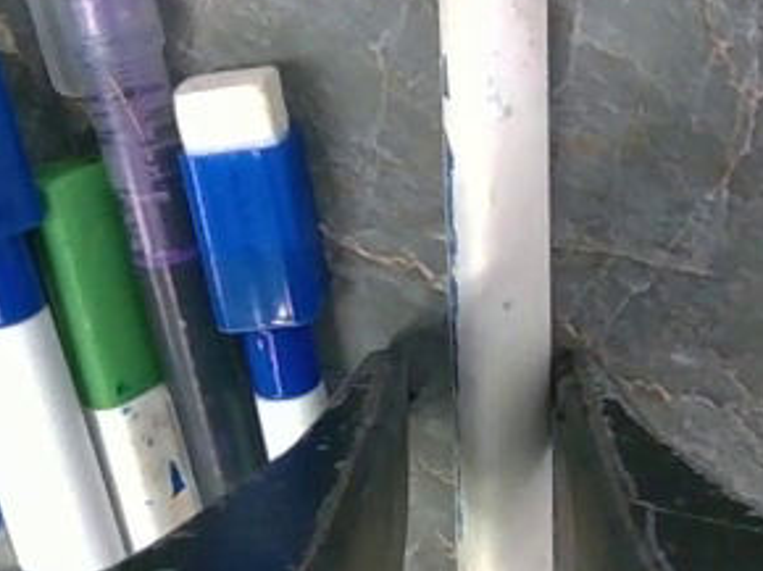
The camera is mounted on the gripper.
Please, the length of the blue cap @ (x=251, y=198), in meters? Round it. I'd put the blue cap @ (x=251, y=198) at 0.02 meters.
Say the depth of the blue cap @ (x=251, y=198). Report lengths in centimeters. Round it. Somewhere near 13 centimeters.
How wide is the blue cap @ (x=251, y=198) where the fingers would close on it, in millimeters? 14 millimeters, roughly.
